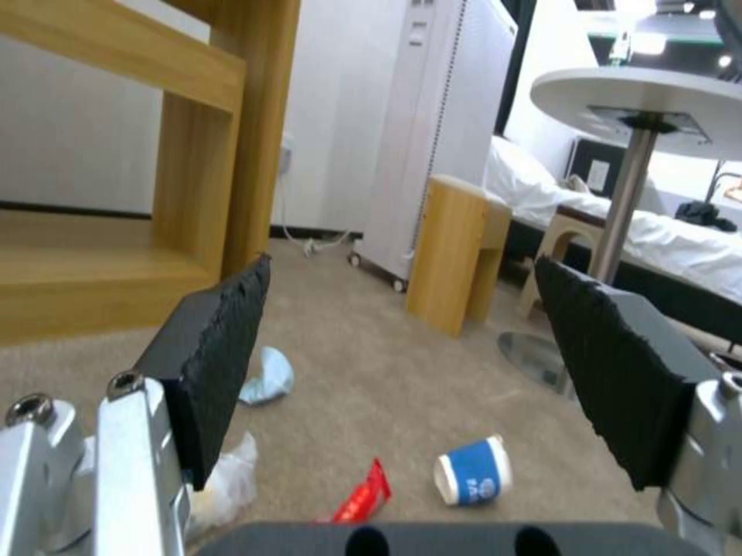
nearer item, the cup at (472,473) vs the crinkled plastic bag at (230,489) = crinkled plastic bag
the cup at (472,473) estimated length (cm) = 13.2
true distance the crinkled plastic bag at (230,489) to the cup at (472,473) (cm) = 39.7
